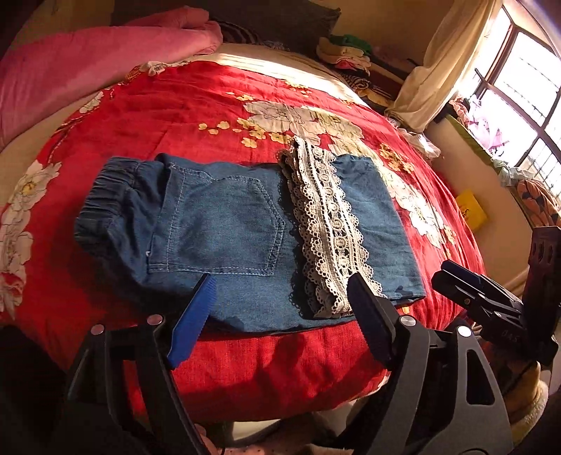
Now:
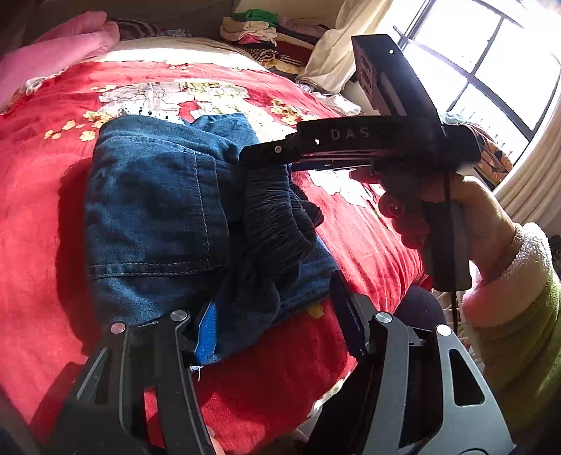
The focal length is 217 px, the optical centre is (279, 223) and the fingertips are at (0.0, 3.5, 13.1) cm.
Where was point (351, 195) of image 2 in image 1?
[433, 238]
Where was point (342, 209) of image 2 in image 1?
[427, 247]
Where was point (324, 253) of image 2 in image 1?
[417, 273]
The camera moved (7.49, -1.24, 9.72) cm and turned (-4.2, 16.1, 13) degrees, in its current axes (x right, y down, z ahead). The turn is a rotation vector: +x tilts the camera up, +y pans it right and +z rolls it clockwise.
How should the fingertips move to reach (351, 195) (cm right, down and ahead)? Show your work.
Same point in image 1: (433, 238)
Lens distortion: too large to triangulate
Depth ≈ 27.5 cm
Right of the camera ≈ 9.5 cm
Down from the camera ≈ -3.7 cm
Offset = (right, down, depth) - fingertips = (9.5, -3.7, 27.5) - (0.0, 3.5, 13.1) = (9.5, -7.2, 14.4) cm
Between the fingers? no
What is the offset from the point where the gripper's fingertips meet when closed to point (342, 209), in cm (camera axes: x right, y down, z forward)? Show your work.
Same point in image 1: (427, 247)
Lens distortion: too large to triangulate
Depth ≈ 24.5 cm
Right of the camera ≈ 7.4 cm
Down from the camera ≈ -1.6 cm
Offset = (right, down, depth) - fingertips = (7.4, -1.6, 24.5) - (0.0, 3.5, 13.1) = (7.4, -5.1, 11.4) cm
Between the fingers? no
